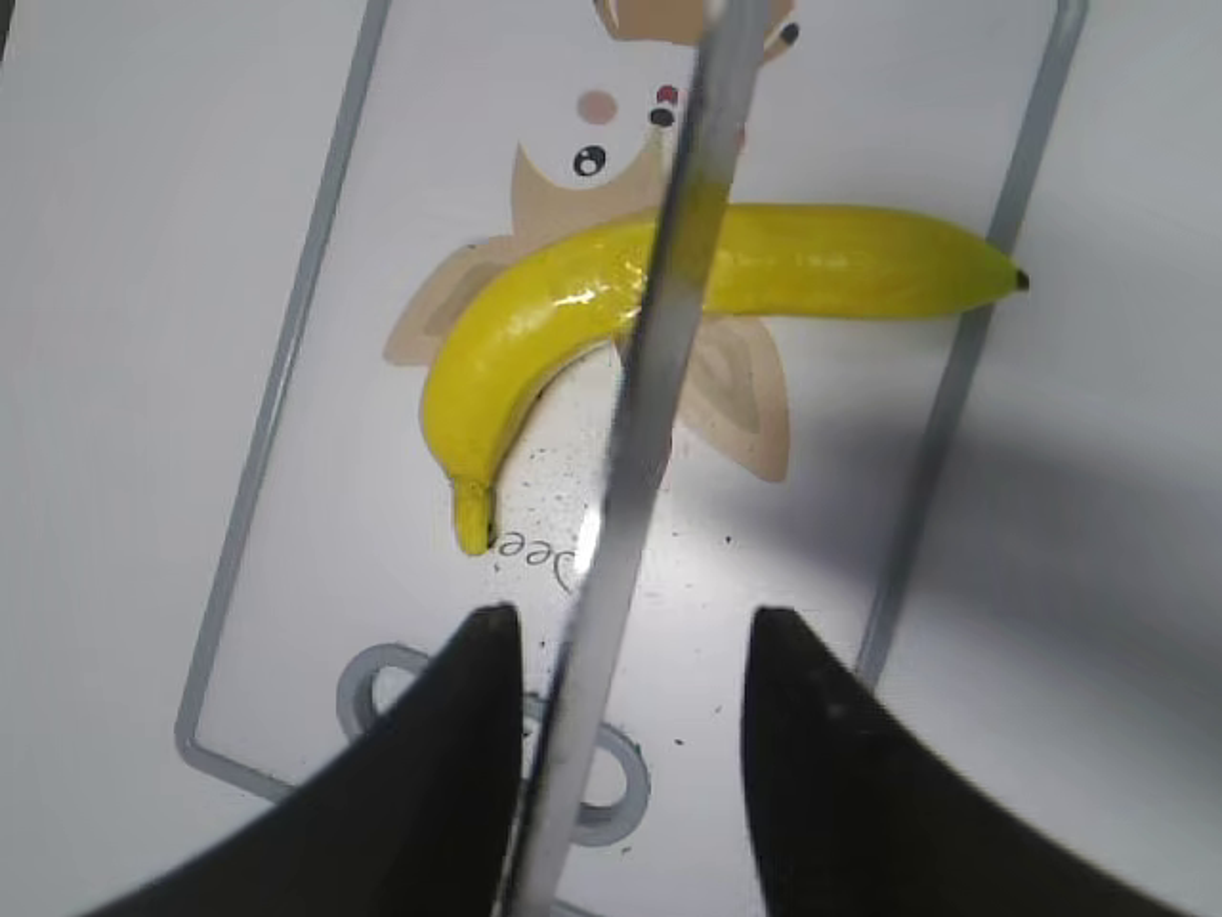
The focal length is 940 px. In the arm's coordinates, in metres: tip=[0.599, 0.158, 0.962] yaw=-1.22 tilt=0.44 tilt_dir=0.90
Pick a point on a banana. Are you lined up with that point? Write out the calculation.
Banana: at (841, 268)
Going straight down, the gripper lands at: (759, 527)
Gap right in the picture ≈ 0.025 m
Gap up in the picture ≈ 0.078 m
Picture right, in the arm's axes = (cos(yaw), sin(yaw)) = (cos(-1.22), sin(-1.22)) = (0.344, -0.939)
Picture up, in the arm's axes = (-sin(yaw), cos(yaw)) = (0.939, 0.344)
Move = gap right × picture right + gap up × picture up = 0.025 × (0.344, -0.939) + 0.078 × (0.939, 0.344) = (0.082, 0.003) m
New position = tip + move = (0.599, 0.158) + (0.082, 0.003) = (0.681, 0.161) m
Length of the move = √(0.082² + 0.003²) = 0.082 m
Lined up (within 0.02 m)? 0.082 ≥ 0.02, so no
